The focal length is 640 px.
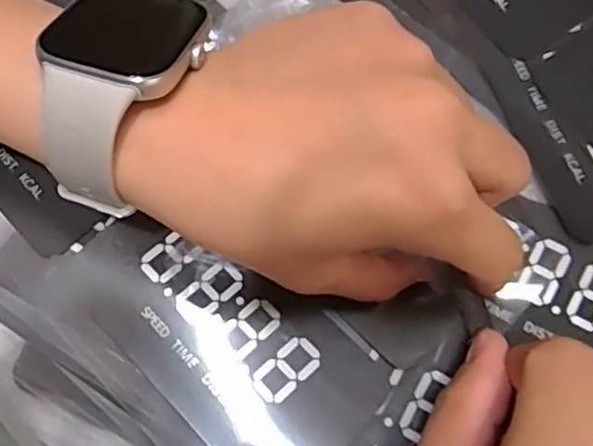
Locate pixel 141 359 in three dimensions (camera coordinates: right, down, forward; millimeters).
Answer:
(-54, 47, 224)

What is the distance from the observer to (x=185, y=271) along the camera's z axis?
9.23 inches

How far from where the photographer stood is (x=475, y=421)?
204mm

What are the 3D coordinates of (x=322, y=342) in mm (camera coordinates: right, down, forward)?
(8, 41, 233)

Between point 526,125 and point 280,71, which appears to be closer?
point 280,71

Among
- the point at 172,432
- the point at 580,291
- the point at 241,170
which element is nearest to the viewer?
the point at 241,170

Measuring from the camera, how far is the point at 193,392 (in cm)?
22.3

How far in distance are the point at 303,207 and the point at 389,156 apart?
2.5 cm

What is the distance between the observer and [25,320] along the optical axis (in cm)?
22.2

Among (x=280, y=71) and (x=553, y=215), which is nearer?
(x=280, y=71)

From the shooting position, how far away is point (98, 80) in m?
0.157

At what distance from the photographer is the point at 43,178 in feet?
0.778

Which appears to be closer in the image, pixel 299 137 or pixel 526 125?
pixel 299 137

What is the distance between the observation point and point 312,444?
0.725 feet

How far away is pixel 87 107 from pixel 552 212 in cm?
17.8

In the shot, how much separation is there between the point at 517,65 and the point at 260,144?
0.144m

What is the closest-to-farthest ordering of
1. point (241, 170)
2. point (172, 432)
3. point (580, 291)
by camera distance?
point (241, 170)
point (172, 432)
point (580, 291)

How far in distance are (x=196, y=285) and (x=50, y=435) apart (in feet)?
0.233

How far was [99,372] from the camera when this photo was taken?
0.223 m

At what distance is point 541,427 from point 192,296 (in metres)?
0.118

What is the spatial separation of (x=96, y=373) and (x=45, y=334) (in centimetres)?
2.2

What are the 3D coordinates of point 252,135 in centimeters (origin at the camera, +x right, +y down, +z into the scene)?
(-1.2, -2.3, 16.7)

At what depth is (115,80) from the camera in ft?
0.513
